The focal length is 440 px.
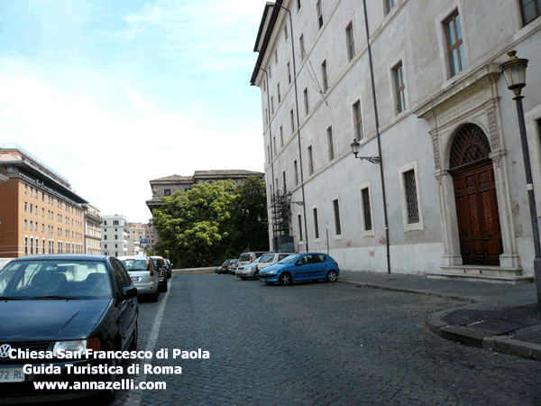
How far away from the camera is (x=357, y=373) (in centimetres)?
504

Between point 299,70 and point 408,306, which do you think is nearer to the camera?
point 408,306

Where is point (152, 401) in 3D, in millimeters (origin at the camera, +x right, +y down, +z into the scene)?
(-1162, 1954, 4344)

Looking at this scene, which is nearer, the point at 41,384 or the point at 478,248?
the point at 41,384

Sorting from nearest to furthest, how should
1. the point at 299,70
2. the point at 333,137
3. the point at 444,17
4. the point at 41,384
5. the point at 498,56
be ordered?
the point at 41,384 < the point at 498,56 < the point at 444,17 < the point at 333,137 < the point at 299,70

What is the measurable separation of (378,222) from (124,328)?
16678 millimetres

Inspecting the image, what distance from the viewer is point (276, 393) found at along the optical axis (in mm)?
4418

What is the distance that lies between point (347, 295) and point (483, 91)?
282 inches

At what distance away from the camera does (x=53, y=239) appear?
78.3 meters

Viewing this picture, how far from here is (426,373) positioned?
500cm

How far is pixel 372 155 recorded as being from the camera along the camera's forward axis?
2072 centimetres

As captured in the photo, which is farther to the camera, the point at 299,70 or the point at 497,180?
the point at 299,70

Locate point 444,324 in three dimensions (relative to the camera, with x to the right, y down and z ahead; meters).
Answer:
(2.90, 2.02, 7.34)

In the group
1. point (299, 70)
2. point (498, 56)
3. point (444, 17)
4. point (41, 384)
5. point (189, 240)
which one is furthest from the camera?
point (189, 240)

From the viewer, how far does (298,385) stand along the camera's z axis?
4648 millimetres

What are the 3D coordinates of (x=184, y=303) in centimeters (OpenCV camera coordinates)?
(-252, 294, 1288)

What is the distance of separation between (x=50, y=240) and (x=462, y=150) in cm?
7671

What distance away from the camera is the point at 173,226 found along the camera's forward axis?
187 feet

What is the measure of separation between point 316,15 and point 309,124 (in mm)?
7027

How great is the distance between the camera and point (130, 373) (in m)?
5.32

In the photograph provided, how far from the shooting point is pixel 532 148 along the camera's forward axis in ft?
36.9

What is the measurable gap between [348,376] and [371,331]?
2.69 meters

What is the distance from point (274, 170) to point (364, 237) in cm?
2233
